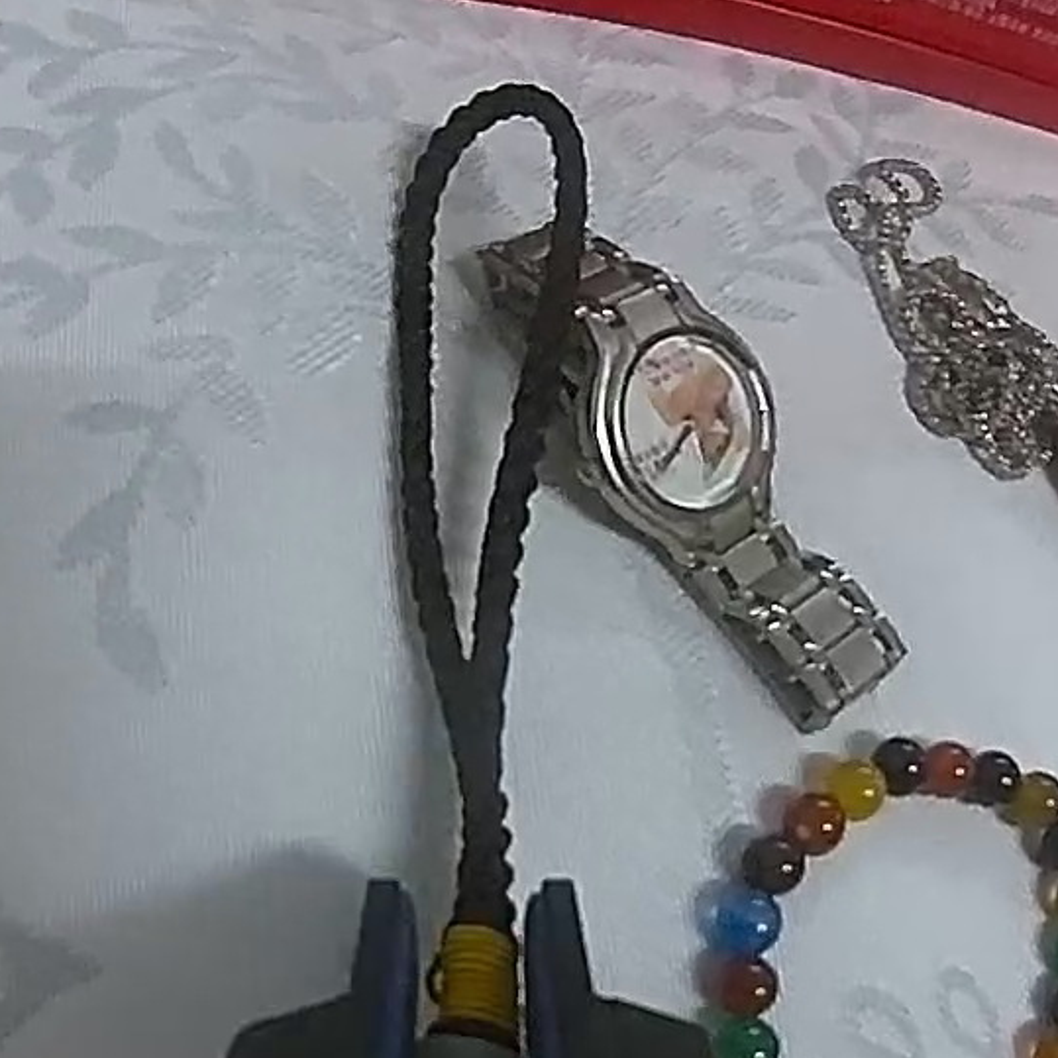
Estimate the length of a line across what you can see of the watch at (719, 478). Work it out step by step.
Actual span: about 6.3 cm
Endpoints: (576, 317), (891, 670)
Span in pixels = sqrt((891 - 576)^2 + (670 - 317)^2) = 473 px
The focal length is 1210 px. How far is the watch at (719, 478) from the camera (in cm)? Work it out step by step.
Depth = focal length * actual span / span in pixels = 1210 * 6.3 / 473 = 16.1 cm
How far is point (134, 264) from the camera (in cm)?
15.9
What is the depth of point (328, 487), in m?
0.153
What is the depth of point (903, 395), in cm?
18.1
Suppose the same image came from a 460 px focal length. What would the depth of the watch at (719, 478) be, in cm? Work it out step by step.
Depth = focal length * actual span / span in pixels = 460 * 6.3 / 473 = 6.1 cm
